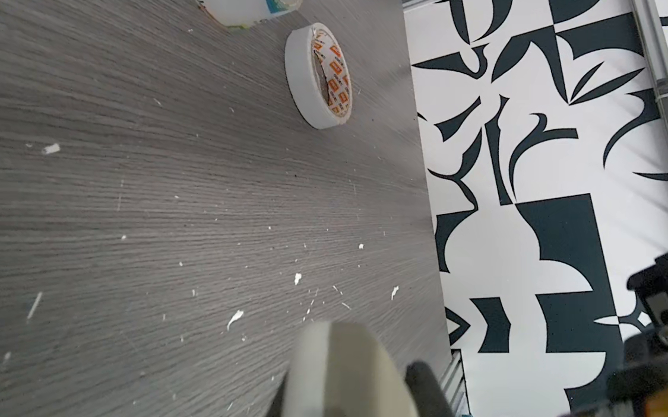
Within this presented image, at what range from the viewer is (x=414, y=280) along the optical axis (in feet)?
2.047

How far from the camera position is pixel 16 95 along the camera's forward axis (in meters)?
0.159

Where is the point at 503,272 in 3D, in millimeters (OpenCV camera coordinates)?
(340, 115, 794)

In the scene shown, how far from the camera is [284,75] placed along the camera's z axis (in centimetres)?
34.4

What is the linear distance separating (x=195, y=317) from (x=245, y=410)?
69 millimetres

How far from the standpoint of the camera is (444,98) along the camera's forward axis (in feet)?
2.792

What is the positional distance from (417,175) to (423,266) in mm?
156

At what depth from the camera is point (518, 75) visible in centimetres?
78.4

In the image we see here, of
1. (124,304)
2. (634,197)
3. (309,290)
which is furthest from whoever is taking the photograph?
(634,197)

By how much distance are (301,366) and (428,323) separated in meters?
0.632

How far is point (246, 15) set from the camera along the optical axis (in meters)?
0.260

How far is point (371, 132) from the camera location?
53.3cm

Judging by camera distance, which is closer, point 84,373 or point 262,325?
point 84,373

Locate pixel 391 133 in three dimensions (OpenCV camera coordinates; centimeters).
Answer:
(9.4, -11.5, 62.2)

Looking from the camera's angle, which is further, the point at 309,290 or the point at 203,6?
the point at 309,290

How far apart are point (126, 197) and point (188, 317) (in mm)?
69

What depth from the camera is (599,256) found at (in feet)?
2.360

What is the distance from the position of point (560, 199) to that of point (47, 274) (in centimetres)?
80.3

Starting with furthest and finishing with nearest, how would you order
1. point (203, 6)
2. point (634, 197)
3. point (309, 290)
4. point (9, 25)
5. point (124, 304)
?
point (634, 197) > point (309, 290) > point (203, 6) > point (124, 304) > point (9, 25)

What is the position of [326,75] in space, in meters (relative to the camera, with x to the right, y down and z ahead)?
(-0.006, -0.136, 0.417)

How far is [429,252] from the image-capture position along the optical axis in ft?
2.434

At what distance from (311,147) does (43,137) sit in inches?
9.08

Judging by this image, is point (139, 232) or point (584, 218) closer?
point (139, 232)
